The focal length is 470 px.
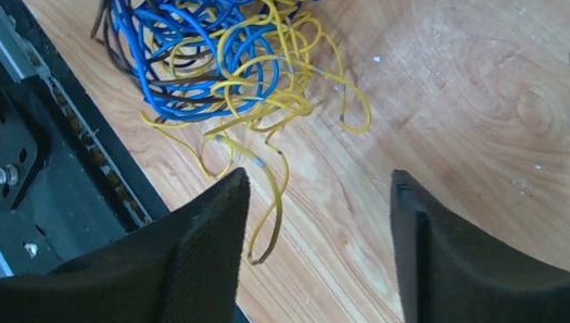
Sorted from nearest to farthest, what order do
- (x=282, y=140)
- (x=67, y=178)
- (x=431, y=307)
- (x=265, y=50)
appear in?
(x=431, y=307), (x=265, y=50), (x=282, y=140), (x=67, y=178)

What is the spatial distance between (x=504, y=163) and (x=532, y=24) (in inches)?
1.90

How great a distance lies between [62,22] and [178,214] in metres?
0.230

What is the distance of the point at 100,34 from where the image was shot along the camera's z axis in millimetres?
269

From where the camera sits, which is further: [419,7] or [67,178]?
[67,178]

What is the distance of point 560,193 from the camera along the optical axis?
0.148 metres

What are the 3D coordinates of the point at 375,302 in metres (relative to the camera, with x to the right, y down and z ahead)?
(0.038, 0.059, 0.197)

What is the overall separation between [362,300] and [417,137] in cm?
7.5

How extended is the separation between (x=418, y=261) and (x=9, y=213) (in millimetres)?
333

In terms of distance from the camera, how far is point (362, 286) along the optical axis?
19.9 cm

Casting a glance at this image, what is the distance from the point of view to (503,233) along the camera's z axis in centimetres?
16.1

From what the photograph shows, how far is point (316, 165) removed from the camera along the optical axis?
0.202m

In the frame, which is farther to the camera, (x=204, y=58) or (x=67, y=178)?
(x=67, y=178)

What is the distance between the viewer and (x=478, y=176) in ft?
0.533

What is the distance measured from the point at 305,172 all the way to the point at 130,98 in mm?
116

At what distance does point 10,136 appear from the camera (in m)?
0.324

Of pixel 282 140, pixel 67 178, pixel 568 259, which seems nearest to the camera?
pixel 568 259

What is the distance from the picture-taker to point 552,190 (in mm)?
149

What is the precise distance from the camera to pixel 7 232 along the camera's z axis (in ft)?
1.161

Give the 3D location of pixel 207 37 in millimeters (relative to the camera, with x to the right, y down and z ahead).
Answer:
(-27, -44, 166)

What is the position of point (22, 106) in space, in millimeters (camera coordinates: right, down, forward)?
(-169, -37, 321)

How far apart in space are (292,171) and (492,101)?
91mm
